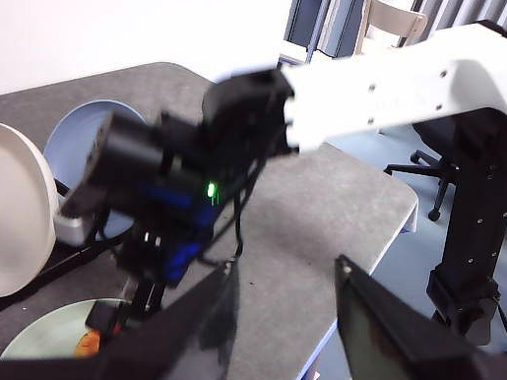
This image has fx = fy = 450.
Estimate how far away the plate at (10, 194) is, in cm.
50.5
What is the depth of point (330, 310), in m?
0.633
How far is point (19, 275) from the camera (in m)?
0.509
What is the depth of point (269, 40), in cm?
153.9
